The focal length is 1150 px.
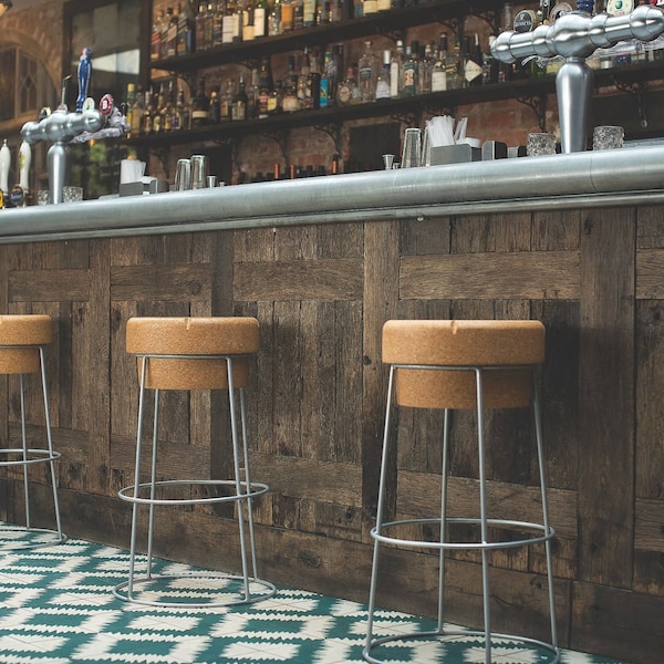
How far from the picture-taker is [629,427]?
104 inches

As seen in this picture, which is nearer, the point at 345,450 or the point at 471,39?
the point at 345,450

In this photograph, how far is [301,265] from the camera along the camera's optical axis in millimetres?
3365

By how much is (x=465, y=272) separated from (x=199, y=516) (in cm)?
131

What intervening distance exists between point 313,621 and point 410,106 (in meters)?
3.55

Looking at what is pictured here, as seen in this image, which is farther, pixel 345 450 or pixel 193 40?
pixel 193 40

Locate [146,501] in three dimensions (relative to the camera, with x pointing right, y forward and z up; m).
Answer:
(-0.50, 3.09, -0.46)

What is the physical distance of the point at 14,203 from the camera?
4988 mm

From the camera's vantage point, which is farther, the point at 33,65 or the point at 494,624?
the point at 33,65

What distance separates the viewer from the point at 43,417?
434 cm

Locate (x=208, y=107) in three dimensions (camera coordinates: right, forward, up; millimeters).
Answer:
(-758, 7039, 1377)

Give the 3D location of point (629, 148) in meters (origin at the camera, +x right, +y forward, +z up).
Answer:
(0.67, 2.58, 0.41)

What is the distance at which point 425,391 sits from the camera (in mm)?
2547

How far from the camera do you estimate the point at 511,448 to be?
113 inches

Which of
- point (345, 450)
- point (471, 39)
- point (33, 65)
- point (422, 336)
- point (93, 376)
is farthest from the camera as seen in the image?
point (33, 65)

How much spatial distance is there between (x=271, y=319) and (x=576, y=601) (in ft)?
4.13

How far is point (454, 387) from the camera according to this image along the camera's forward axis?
99.3 inches

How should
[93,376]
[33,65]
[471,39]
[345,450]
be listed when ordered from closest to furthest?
1. [345,450]
2. [93,376]
3. [471,39]
4. [33,65]

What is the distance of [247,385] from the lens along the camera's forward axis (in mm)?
3322

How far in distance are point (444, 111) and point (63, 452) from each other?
279 centimetres

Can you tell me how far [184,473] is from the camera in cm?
374

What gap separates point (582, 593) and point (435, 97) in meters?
3.50

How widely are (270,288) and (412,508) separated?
821 millimetres
